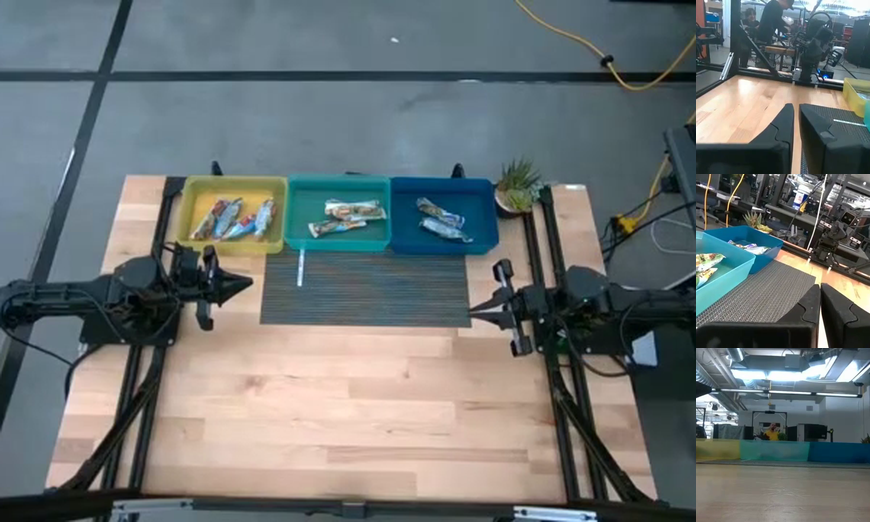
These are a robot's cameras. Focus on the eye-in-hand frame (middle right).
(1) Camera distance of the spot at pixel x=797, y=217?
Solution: 107.4 cm.
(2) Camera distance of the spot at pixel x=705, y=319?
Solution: 28.8 cm.
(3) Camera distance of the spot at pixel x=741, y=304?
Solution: 34.8 cm.
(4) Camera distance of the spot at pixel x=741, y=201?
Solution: 211.5 cm.
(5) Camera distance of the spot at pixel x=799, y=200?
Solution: 139.8 cm.
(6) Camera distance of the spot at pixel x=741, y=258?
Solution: 44.6 cm.
